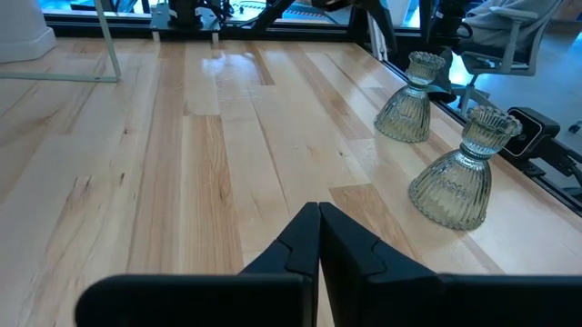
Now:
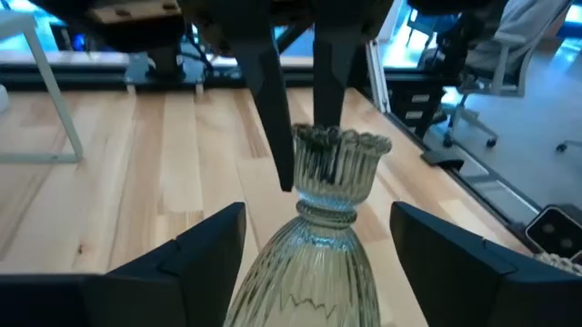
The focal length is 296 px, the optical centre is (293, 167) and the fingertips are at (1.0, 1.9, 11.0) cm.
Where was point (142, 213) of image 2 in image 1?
[171, 113]
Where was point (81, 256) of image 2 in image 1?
[126, 135]
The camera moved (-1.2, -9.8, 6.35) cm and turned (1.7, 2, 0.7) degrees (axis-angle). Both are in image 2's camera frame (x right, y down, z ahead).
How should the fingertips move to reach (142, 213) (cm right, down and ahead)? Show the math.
In image 1: (171, 113)
Lens distortion: small
Without the rotation = (171, 113) rotated by (-1.7, -2, -0.7) degrees = (159, 123)
Disparity in y = 123 - 213 = -90 px
Pixels from centre = 123 - 167 = -44 px
Depth = (focal length · move down - pixels from centre · move ahead) / disparity = (296 · (-9.8) - (-44) · 6.35) / (-90) = (-2900.8 - (-279.4)) / (-90) = -2621.4 / (-90) = 29.1 cm
Right of the camera ≈ -15.0 cm
Down from the camera ≈ 4.6 cm
Offset = (right, down, depth) - fingertips = (-15.0, 4.6, 29.1) - (1.0, 1.9, 11.0) = (-16.0, 2.7, 18.1) cm
Would closing now pinch that exact spot? no
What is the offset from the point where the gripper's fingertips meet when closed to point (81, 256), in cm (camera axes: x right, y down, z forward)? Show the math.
In image 1: (126, 135)
Lens distortion: small
Without the rotation = (126, 135) rotated by (-1.7, -2, -0.7) degrees = (112, 145)
Disparity in y = 145 - 256 = -111 px
Pixels from centre = 145 - 167 = -22 px
Depth = (focal length · move down - pixels from centre · move ahead) / disparity = (296 · (-9.8) - (-22) · 6.35) / (-111) = (-2900.8 - (-139.7)) / (-111) = -2761.1 / (-111) = 24.9 cm
Right of the camera ≈ -18.1 cm
Down from the camera ≈ 7.7 cm
Offset = (right, down, depth) - fingertips = (-18.1, 7.7, 24.9) - (1.0, 1.9, 11.0) = (-19.1, 5.8, 13.9) cm
Would closing now pinch that exact spot? no
